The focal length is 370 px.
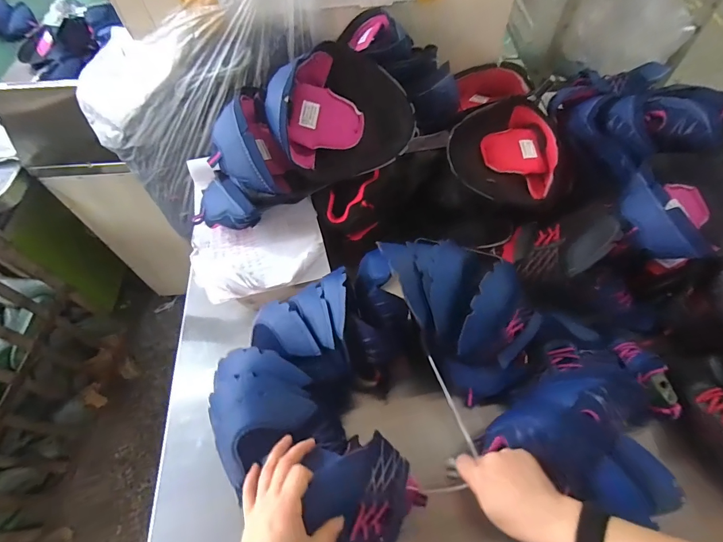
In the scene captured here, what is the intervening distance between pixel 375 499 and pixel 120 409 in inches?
48.85

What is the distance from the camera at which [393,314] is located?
1.631 ft

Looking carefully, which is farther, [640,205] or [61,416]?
[61,416]

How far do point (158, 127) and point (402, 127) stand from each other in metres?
0.409

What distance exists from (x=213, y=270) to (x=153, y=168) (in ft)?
0.860

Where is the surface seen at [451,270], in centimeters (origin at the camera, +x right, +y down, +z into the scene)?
(10.7, 0.0, 44.1)

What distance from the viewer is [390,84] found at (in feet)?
1.782

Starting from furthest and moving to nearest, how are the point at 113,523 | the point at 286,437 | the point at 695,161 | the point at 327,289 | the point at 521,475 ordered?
the point at 113,523
the point at 695,161
the point at 327,289
the point at 286,437
the point at 521,475

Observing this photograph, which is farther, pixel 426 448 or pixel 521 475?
pixel 426 448

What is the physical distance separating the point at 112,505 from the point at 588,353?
144.1 centimetres

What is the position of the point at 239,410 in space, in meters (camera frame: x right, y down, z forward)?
(-0.141, 0.161, 0.429)

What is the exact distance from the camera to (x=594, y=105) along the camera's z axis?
24.18 inches

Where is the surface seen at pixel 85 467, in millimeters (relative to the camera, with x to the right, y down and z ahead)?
(-819, 581, 1096)

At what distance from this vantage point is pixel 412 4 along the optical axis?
62.8 centimetres

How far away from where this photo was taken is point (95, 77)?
0.641 metres

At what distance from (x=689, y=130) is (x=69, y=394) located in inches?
58.95

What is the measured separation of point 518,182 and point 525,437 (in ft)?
1.378

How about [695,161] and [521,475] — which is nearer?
[521,475]

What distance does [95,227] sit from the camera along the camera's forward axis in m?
1.111

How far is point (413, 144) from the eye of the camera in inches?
24.49

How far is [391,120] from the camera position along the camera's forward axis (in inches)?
21.86

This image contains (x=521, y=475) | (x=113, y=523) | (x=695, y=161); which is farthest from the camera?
(x=113, y=523)

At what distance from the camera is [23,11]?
4.378 feet
